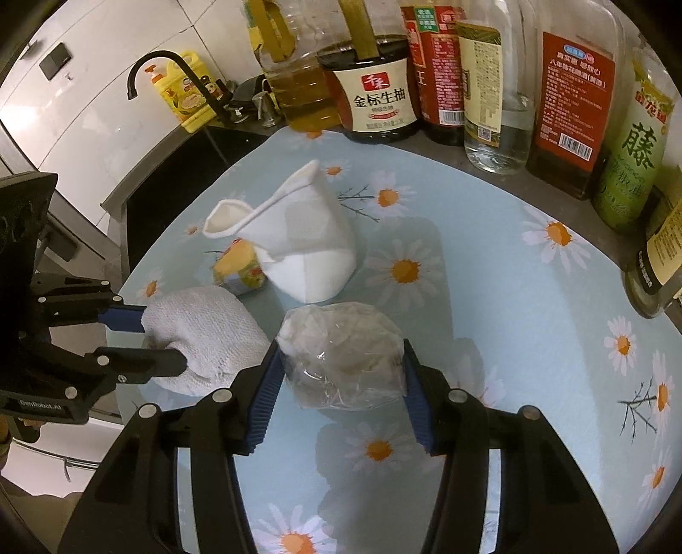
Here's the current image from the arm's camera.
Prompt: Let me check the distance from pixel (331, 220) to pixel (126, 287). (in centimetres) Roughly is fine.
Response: 33 centimetres

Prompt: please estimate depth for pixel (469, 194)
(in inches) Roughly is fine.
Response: 7 inches

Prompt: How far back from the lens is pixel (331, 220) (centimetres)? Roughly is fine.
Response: 14 centimetres

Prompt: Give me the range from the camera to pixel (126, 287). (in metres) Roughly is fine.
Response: 0.28 metres

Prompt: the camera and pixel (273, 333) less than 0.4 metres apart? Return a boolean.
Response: true

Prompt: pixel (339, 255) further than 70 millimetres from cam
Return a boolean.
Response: true

